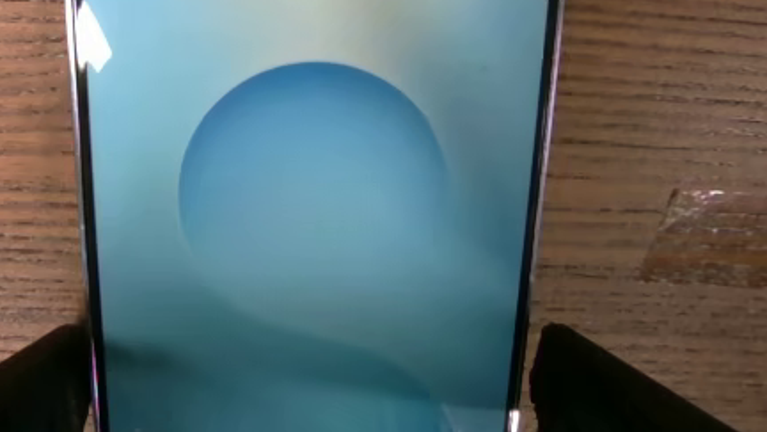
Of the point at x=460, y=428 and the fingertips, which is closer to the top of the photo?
the fingertips
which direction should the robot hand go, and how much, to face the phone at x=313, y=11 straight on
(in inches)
0.0 in right, 2.2 in up
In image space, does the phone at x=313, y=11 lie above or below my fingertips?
above
